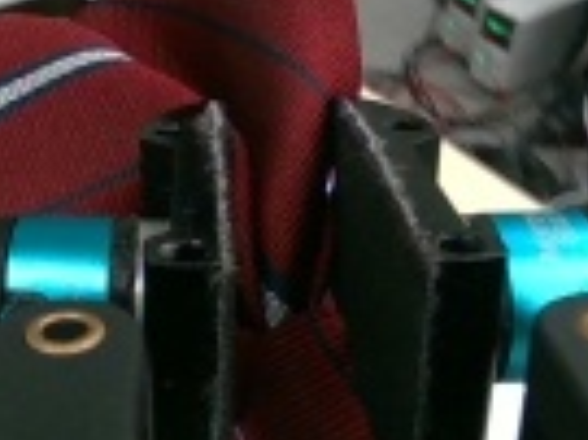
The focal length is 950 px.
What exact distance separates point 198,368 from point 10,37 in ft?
0.250

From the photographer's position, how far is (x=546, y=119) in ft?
5.278

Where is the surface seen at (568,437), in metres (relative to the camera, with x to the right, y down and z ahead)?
(0.018, 0.015, 0.068)

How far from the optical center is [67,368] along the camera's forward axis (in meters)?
0.064

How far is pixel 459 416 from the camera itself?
8.7cm

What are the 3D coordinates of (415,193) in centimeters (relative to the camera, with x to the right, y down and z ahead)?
(1.1, -0.3, 9.1)

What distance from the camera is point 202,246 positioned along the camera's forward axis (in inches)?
3.25

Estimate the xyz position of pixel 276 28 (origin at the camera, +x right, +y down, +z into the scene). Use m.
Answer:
(-0.003, -0.026, 0.126)

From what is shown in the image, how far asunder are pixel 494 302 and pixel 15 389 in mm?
41

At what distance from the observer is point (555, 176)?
1537 millimetres

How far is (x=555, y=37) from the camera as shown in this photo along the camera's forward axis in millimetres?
1737

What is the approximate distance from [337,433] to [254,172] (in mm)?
35

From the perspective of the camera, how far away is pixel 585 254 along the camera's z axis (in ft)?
0.286

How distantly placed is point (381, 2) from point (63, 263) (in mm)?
1983

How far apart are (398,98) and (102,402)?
1658 mm

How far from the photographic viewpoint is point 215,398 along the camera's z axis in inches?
3.25

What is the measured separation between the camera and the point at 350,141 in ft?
0.354
